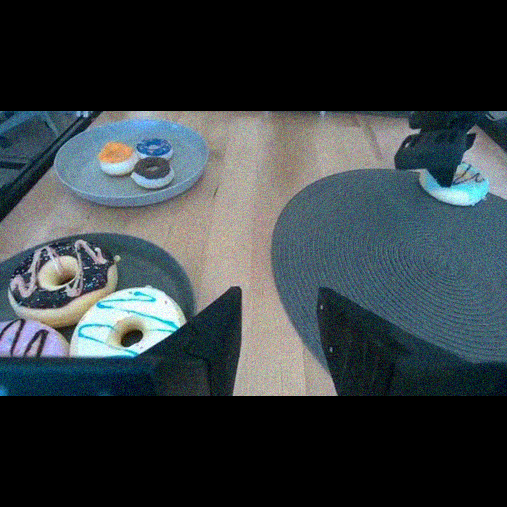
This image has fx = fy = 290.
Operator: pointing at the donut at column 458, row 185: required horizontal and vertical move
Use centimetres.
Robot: right 25.4 and up 1.5
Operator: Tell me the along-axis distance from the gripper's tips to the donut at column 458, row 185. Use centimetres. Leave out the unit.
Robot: 27.6
